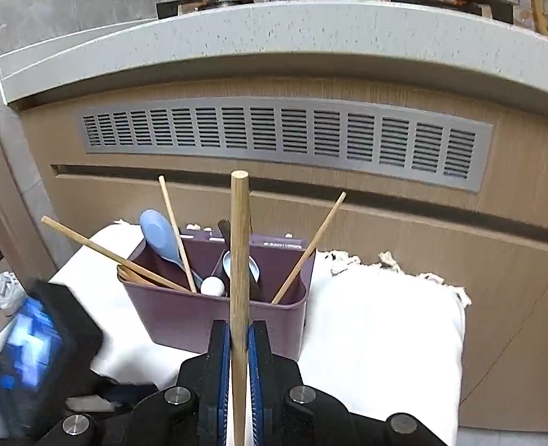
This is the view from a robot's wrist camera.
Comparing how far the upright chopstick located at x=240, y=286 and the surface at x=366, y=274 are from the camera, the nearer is the upright chopstick located at x=240, y=286.
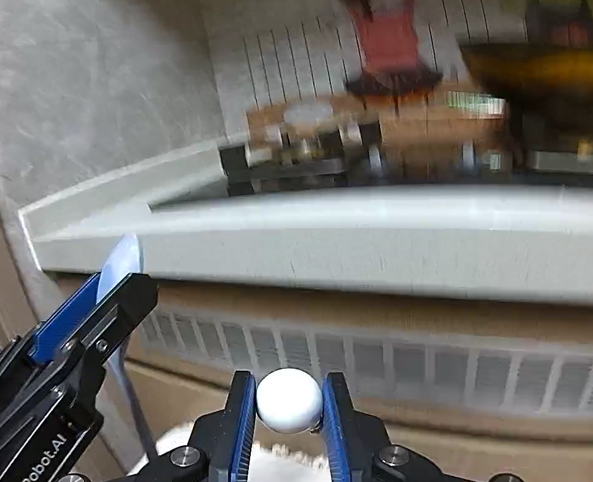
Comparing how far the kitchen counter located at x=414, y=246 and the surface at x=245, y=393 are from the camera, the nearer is the surface at x=245, y=393.
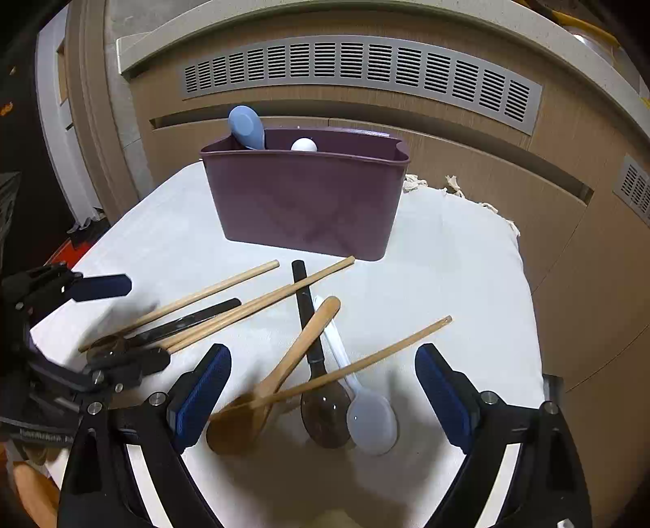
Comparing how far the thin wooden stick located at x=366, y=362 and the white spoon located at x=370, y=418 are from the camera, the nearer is the white spoon.
